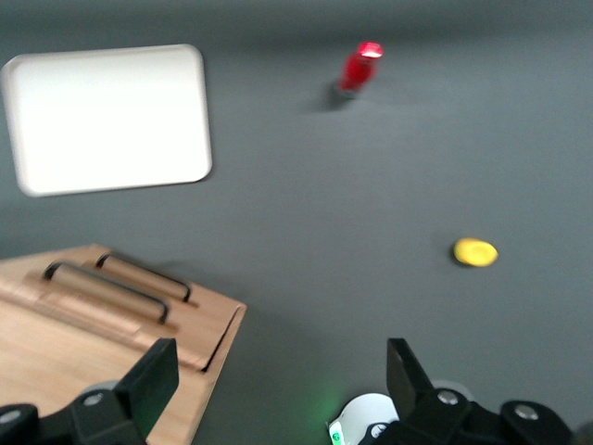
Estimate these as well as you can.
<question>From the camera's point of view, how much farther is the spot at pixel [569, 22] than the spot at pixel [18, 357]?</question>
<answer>Depth difference is 13.2 inches.</answer>
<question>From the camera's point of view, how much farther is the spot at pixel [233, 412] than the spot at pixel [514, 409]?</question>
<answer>Depth difference is 27.1 inches.</answer>
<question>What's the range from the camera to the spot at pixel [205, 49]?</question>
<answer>28.0 inches or so.</answer>
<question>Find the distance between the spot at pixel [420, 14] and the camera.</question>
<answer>28.5 inches or so.</answer>
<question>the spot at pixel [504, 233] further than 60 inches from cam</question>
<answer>Nope.</answer>
